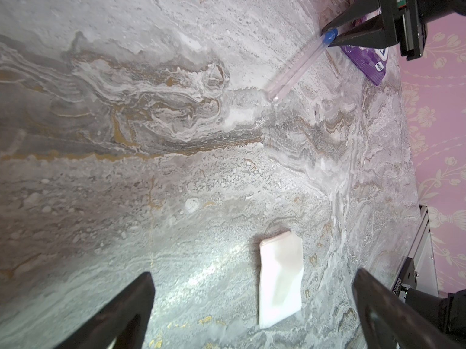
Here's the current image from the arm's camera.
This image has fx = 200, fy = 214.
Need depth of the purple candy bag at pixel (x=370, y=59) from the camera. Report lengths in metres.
0.336 metres
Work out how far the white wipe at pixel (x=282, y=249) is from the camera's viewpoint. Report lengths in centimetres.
19.7 centimetres
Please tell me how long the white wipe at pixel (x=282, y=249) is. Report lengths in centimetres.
8.2 centimetres
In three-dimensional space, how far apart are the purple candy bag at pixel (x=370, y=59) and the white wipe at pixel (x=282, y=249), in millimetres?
324 millimetres
